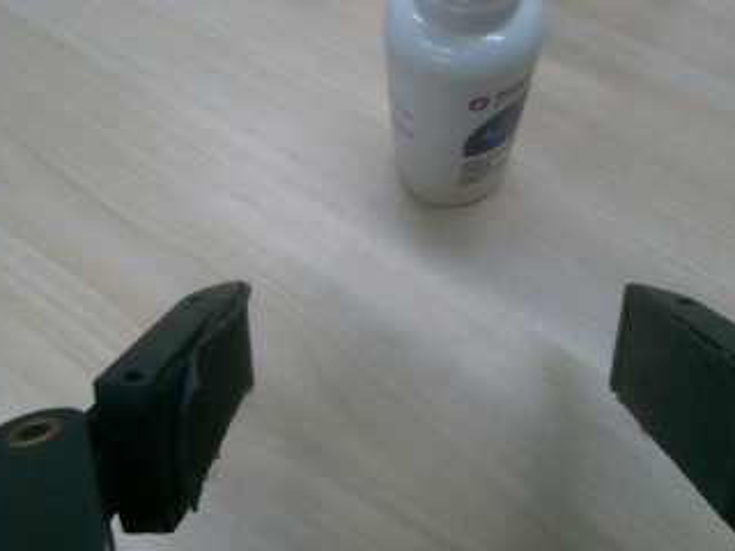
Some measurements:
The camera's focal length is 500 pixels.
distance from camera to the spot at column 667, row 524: 107 mm
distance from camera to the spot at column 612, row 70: 146 mm
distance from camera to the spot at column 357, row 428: 122 mm
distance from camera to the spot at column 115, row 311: 139 mm
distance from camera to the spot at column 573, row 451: 114 mm
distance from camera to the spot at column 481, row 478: 115 mm
